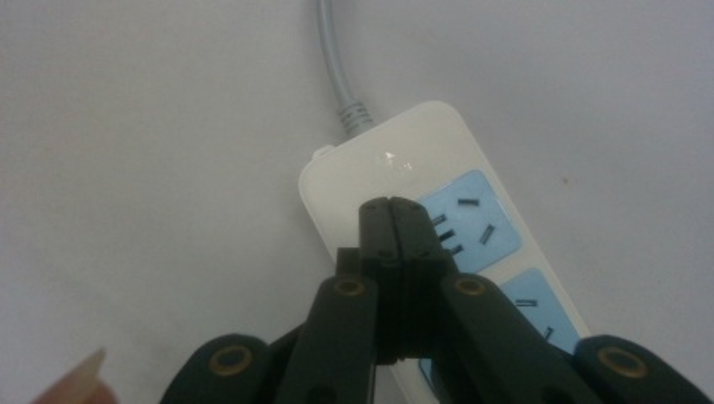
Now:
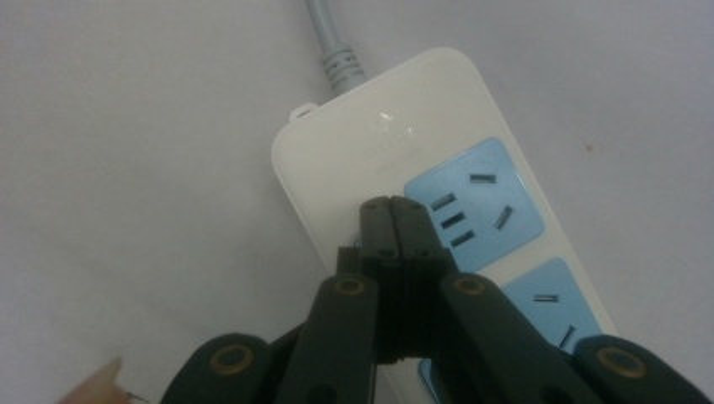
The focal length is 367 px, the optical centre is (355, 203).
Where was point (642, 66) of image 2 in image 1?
[605, 113]
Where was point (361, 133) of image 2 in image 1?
[369, 168]
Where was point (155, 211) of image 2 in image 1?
[200, 233]
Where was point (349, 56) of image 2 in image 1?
[360, 108]
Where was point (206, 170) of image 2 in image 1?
[243, 200]
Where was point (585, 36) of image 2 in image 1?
[555, 89]
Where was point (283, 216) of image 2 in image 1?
[305, 238]
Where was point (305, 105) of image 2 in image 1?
[325, 146]
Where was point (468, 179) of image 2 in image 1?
[457, 203]
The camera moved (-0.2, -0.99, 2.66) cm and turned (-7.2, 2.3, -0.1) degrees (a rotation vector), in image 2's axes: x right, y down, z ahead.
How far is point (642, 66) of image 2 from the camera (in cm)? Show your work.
Same point in image 1: (605, 113)
Lens distortion: small
Without the rotation = (605, 113) rotated by (7.2, -2.3, 0.1) degrees = (593, 66)
Shift in x = 593 - 642 = -49 px
Pixels from centre = 593 - 355 = 238 px
Depth = (focal length * move right - pixels from centre * move ahead) / shift = (367 * (-0.2) - 238 * 2.66) / (-49) = (-73.4 - 633.08) / (-49) = -706.48 / (-49) = 14.4 cm
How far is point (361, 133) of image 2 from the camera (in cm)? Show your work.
Same point in image 1: (369, 168)
Lens distortion: small
Without the rotation = (369, 168) rotated by (7.2, -2.3, 0.1) degrees = (354, 121)
Shift in y = 121 - 133 = -12 px
Pixels from centre = 121 - 203 = -82 px
Depth = (focal length * move down - pixels from centre * move ahead) / shift = (367 * (-0.99) - (-82) * 2.66) / (-12) = (-363.33 - (-218.12)) / (-12) = -145.21 / (-12) = 12.1 cm
